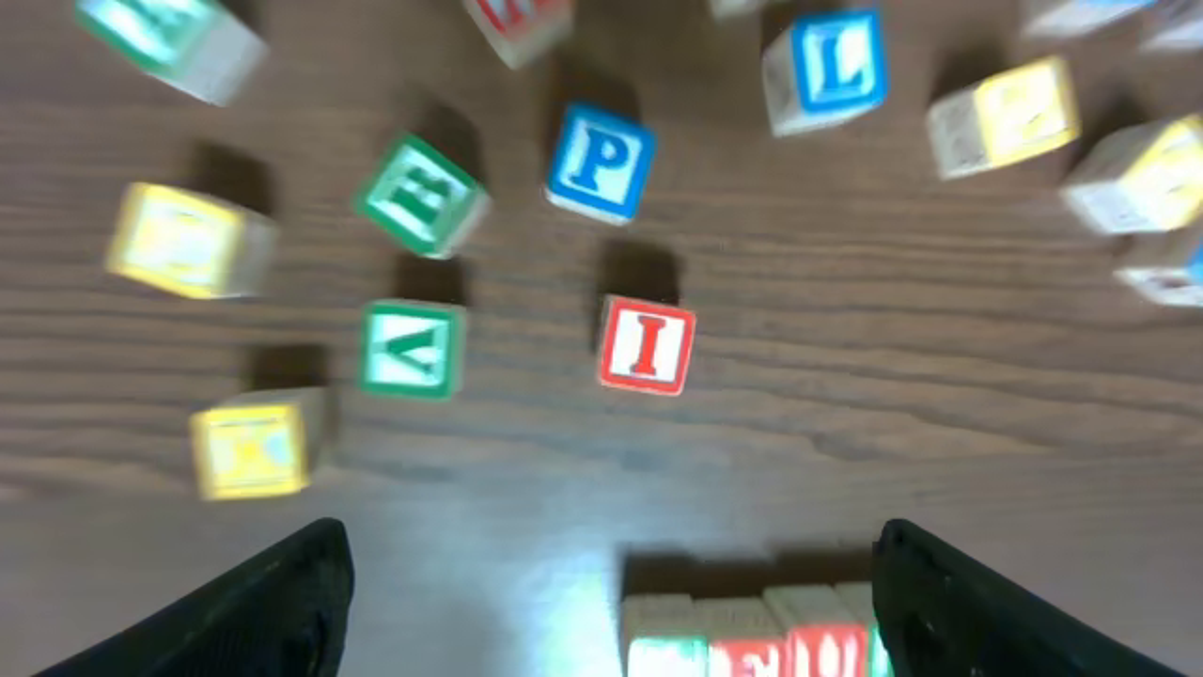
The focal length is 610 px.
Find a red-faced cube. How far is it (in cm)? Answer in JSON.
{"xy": [649, 328], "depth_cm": 20.8}
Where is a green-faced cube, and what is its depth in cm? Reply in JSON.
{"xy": [423, 200], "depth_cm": 19.7}
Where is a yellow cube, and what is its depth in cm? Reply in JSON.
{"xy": [194, 243], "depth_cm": 19.3}
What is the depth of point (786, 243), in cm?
24.0
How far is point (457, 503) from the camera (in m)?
0.240
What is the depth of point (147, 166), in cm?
21.6
